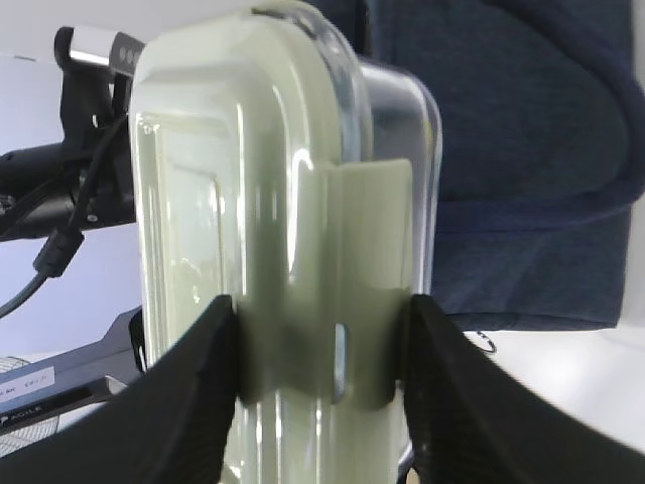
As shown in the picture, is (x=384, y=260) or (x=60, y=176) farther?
(x=60, y=176)

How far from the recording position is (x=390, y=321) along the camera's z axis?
4.07 inches

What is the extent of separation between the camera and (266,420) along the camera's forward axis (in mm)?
111

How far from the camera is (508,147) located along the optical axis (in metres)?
0.256

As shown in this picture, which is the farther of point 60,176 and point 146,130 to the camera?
point 60,176

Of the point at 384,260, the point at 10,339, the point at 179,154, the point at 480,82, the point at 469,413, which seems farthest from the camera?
the point at 10,339

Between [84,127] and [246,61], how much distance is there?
0.213 metres

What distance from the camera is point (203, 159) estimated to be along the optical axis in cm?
11.8

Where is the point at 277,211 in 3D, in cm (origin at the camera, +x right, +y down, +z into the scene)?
(-0.9, -0.2, 9.7)

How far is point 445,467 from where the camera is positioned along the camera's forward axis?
8.2 cm

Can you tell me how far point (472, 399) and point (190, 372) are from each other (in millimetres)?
45

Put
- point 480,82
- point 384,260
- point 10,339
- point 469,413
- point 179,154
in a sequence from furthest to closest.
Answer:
1. point 10,339
2. point 480,82
3. point 179,154
4. point 384,260
5. point 469,413

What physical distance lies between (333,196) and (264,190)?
1.5cm

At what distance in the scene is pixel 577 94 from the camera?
273 millimetres

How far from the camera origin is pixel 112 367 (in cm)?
47.9

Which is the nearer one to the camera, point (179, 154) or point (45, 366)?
point (179, 154)

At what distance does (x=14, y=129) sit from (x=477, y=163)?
30.25 inches

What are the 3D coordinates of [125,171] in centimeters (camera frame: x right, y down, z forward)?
(-11.0, -2.9, 27.5)

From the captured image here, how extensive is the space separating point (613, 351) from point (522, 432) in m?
0.291

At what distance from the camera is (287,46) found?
0.306ft

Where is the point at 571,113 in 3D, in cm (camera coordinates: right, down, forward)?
(13.4, -6.0, 27.0)

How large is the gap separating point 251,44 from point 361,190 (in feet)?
0.122

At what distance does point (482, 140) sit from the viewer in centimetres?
25.1
